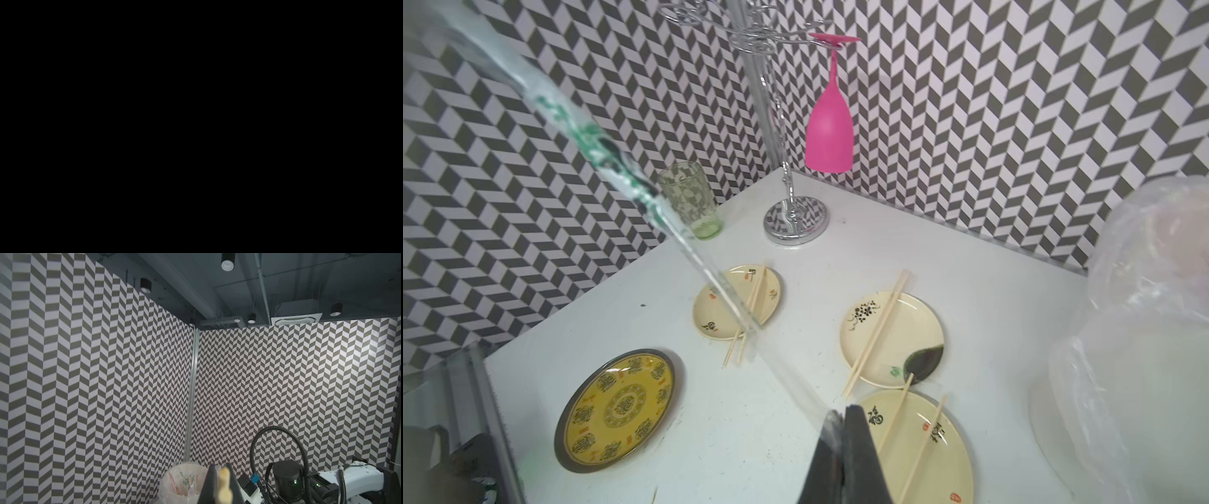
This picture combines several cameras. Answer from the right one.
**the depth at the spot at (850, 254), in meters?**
0.572

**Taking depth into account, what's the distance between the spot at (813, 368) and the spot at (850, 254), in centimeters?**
23.5

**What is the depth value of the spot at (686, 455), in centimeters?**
35.2

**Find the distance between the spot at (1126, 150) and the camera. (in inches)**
14.1

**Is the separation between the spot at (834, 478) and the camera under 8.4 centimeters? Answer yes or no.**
Yes.

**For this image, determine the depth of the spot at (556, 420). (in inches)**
15.9

